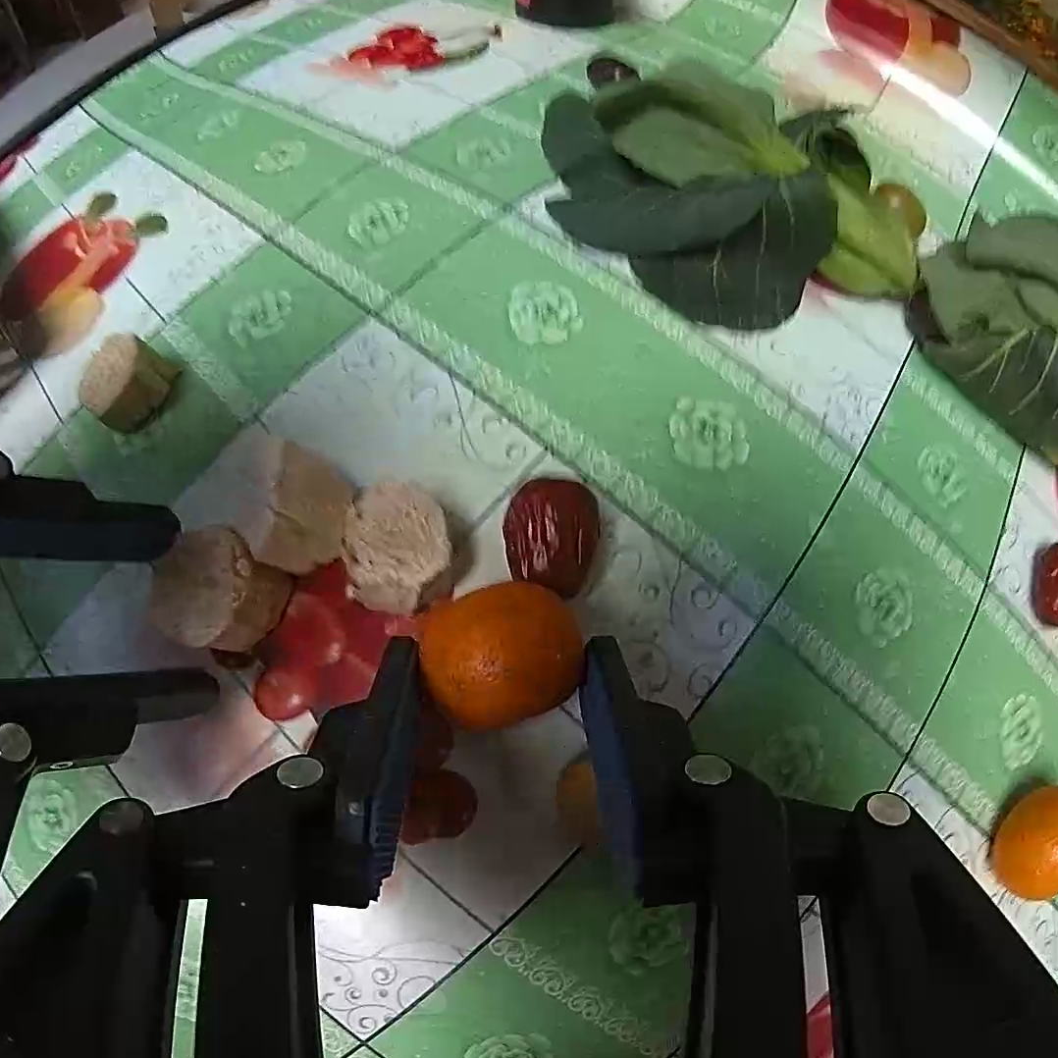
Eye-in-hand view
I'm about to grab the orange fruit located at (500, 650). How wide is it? 30 mm
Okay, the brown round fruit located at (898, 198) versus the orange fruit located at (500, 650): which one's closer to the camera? Closer: the orange fruit
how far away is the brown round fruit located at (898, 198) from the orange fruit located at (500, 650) Estimated: 216 mm.
